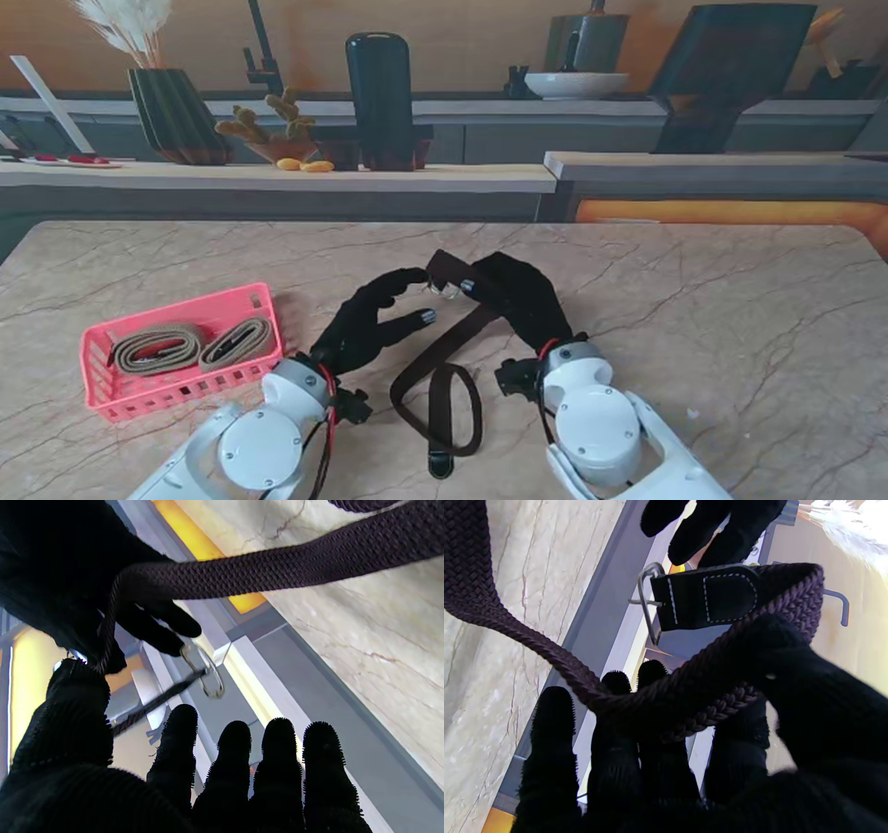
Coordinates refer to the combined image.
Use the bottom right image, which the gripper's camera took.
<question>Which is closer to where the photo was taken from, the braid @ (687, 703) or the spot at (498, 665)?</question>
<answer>The braid @ (687, 703)</answer>
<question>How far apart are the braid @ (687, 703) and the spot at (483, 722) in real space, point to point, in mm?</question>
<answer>291 mm</answer>
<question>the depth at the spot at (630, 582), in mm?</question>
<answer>466 mm</answer>
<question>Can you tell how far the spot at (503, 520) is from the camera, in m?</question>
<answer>0.216 m</answer>
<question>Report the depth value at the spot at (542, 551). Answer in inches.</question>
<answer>11.4 in</answer>
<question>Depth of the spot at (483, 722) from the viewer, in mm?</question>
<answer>281 mm</answer>
